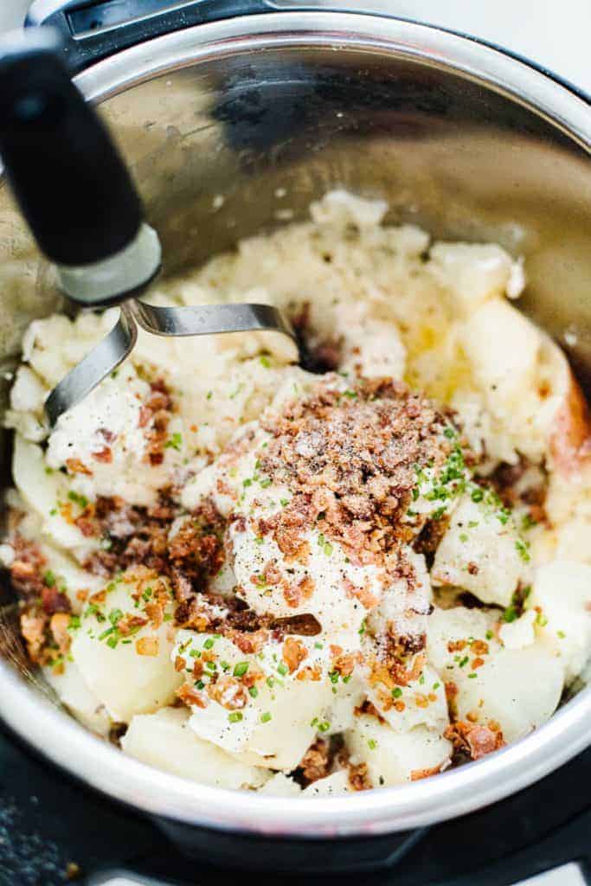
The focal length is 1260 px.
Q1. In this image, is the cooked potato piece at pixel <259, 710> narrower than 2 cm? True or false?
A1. false

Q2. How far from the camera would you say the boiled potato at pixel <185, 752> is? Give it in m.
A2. about 0.389 m

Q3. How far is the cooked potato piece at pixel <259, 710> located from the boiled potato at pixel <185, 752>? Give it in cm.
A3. about 2.6 cm

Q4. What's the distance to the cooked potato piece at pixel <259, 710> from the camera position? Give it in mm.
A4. about 390 mm

